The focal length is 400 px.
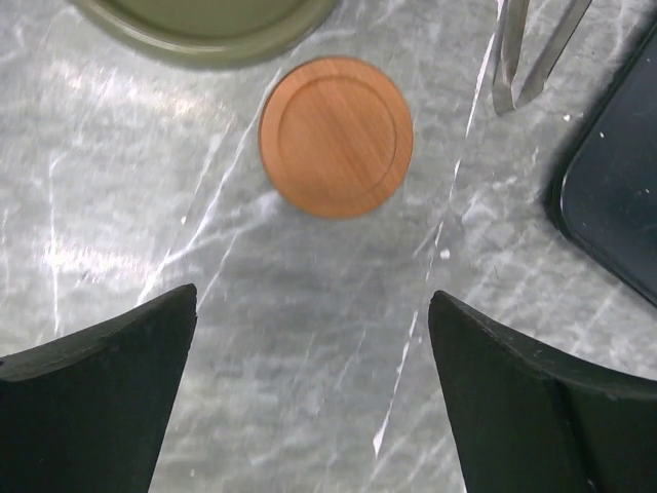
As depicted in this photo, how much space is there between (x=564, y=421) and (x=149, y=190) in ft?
0.701

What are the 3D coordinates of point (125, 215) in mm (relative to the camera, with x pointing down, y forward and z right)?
(-19, 218, -110)

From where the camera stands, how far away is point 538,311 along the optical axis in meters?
0.292

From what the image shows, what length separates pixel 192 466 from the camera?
0.846 feet

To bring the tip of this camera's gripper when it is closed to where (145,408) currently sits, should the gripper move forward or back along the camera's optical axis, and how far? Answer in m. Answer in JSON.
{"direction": "back", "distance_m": 0.041}

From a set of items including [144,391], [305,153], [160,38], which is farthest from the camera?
[305,153]

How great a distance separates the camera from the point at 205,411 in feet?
0.826

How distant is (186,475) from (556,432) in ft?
0.852

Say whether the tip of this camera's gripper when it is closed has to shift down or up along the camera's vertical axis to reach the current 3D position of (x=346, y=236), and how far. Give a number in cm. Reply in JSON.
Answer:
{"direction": "up", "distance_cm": 2.5}

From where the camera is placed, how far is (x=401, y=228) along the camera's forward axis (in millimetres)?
255

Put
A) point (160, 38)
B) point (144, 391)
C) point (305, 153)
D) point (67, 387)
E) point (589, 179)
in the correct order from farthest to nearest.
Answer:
point (589, 179), point (305, 153), point (160, 38), point (144, 391), point (67, 387)

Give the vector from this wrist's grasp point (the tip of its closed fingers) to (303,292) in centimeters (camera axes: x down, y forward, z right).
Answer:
(0.9, 10.0, -0.9)

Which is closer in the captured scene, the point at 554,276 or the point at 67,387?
the point at 67,387

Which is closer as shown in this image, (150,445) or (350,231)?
(150,445)

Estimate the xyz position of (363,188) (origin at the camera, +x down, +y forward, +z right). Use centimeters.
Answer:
(-3.6, 23.7, 2.2)

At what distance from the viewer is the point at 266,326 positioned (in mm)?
249

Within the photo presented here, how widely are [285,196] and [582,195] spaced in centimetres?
20.8

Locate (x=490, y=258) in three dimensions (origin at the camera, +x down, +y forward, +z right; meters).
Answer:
(0.006, 0.274, 0.111)

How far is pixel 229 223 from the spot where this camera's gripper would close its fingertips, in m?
0.102

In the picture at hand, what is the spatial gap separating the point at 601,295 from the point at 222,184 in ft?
0.939

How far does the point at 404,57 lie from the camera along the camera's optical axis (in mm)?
233

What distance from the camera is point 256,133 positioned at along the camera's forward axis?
224 mm

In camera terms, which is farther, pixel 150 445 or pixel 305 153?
pixel 305 153

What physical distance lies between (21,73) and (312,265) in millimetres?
178

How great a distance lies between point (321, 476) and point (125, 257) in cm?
19.8

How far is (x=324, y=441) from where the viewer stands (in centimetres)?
27.5

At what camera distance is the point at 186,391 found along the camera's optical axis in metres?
0.247
